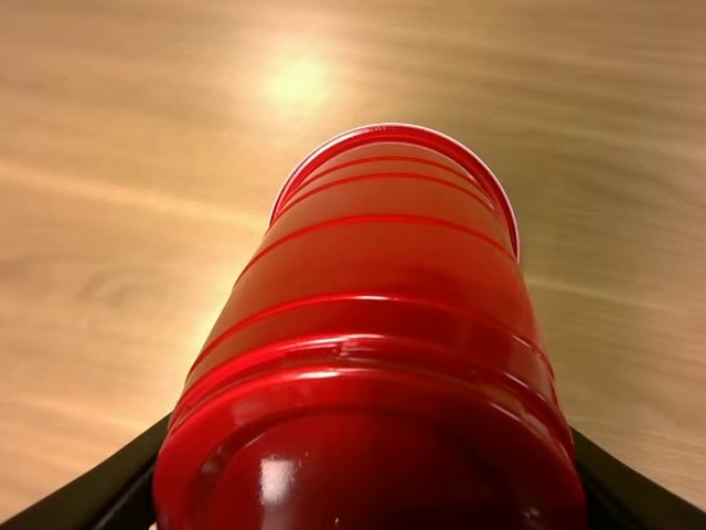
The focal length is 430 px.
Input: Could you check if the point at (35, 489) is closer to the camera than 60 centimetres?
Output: Yes.
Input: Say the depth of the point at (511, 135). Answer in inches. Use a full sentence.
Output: Measured from the camera, the point at (511, 135) is 11.6 inches away.
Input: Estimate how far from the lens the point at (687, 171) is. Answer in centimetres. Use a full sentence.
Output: The distance between the lens and the point at (687, 171) is 29.4 centimetres.
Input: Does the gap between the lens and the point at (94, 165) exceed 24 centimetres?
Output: Yes.
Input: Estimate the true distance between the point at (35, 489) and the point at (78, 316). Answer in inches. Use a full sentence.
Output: Measured in 3D, the distance from the point at (35, 489) to the point at (78, 316) is 5.2 inches.
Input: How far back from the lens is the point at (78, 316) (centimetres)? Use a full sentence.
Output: The point at (78, 316) lies at roughly 30.7 centimetres from the camera.
